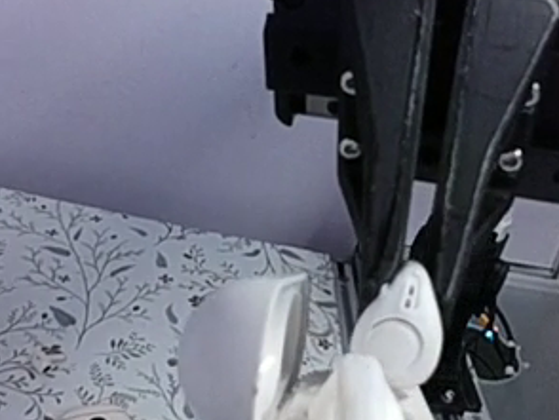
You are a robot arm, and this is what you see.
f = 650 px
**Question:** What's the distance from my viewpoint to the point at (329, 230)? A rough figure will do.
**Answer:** 80 cm from the camera.

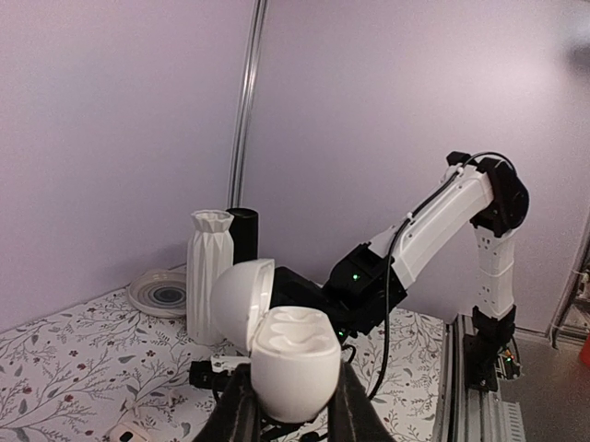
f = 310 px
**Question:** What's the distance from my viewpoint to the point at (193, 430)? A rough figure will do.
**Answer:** 34 cm from the camera.

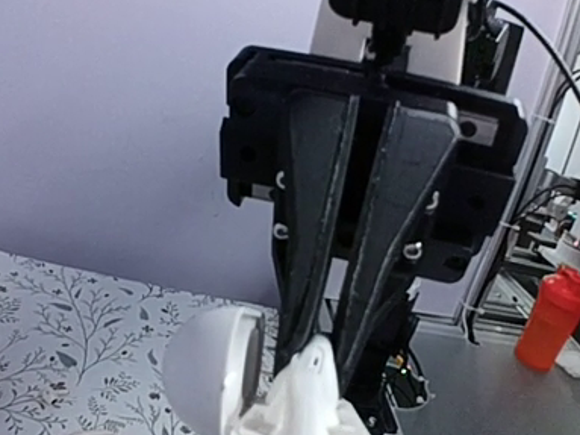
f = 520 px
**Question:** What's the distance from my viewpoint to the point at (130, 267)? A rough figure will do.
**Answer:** 77 cm from the camera.

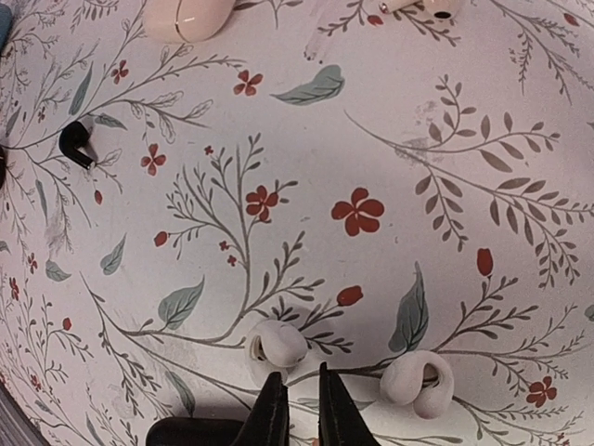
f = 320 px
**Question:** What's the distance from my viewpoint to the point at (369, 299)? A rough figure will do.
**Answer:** 11 cm from the camera.

